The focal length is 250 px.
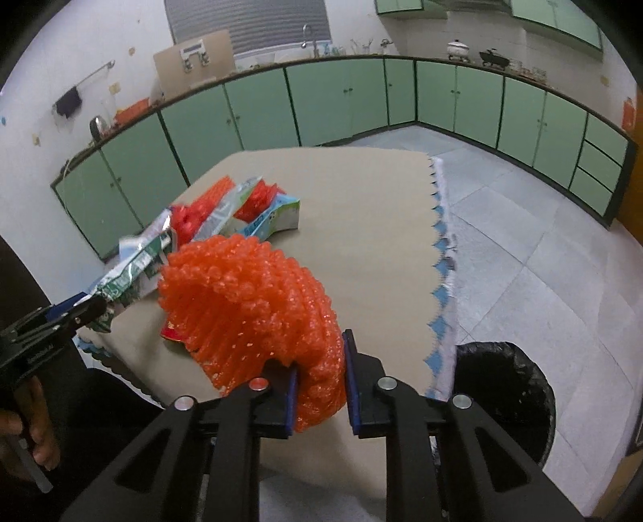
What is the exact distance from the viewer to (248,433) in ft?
0.177

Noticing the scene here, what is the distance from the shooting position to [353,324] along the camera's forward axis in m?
0.230

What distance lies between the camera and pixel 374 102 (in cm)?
174.7

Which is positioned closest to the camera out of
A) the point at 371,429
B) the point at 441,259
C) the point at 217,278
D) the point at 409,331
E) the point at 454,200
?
the point at 371,429

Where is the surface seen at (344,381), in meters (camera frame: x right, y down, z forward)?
(0.009, 0.043, 0.092)

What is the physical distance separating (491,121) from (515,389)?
6.952 feet

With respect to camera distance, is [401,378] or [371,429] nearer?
[371,429]

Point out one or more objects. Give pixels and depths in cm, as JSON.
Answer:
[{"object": "bin", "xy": [506, 397], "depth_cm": 35.6}]

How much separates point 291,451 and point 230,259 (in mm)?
167

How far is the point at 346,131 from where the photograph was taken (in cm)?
181.4

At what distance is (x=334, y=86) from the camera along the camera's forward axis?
1.486 m

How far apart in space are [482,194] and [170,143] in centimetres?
196.1

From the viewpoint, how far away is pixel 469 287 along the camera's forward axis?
81.6 cm

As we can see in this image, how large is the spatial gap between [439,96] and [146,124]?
94.81 inches

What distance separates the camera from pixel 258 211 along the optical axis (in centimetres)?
31.3

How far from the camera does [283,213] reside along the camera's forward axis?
1.046 ft

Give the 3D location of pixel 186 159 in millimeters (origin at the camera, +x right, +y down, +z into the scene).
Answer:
(-888, -748, 1320)

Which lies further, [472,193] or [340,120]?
[340,120]
